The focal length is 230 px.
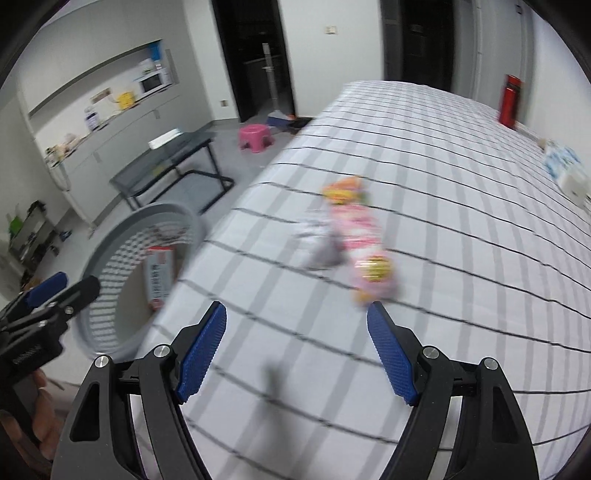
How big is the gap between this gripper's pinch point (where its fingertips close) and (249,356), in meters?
0.048

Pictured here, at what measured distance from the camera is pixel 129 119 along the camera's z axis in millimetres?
1544

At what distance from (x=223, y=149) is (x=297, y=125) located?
0.875 metres

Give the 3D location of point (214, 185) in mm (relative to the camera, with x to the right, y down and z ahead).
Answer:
(-638, -517, 1624)

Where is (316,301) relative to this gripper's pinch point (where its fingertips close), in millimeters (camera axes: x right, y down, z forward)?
(12, -2, 29)

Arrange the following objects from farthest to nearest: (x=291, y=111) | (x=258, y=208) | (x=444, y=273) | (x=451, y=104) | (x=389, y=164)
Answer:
(x=291, y=111), (x=451, y=104), (x=389, y=164), (x=258, y=208), (x=444, y=273)

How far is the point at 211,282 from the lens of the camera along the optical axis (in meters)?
0.179

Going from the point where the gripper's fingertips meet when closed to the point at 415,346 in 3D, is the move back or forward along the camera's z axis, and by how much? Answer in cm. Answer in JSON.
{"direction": "back", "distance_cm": 5.4}

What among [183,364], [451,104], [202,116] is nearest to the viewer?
[183,364]

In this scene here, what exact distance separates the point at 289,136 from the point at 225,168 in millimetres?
710

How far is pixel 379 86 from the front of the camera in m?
0.565

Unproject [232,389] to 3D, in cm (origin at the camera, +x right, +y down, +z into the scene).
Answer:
(-4.2, 9.0, 12.5)

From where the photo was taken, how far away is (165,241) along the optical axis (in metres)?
0.370

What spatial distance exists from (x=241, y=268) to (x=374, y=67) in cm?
221.4

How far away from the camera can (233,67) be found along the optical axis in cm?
193.2

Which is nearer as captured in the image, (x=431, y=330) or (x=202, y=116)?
(x=431, y=330)

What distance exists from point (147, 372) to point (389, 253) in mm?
178

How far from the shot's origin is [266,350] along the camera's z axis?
0.140 m

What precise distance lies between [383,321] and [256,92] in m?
3.269

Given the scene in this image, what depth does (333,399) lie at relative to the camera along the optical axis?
0.115 meters

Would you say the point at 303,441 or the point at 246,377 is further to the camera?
the point at 246,377

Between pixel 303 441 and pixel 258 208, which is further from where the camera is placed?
pixel 258 208

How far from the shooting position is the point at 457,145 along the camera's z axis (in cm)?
28.6

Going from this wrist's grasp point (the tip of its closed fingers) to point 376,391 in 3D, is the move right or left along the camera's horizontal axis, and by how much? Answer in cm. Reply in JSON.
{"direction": "right", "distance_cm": 4.8}

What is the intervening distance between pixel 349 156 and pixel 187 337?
0.275 meters

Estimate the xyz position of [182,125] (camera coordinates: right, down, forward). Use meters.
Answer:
(-1.394, -1.536, 2.193)

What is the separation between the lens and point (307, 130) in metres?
0.343
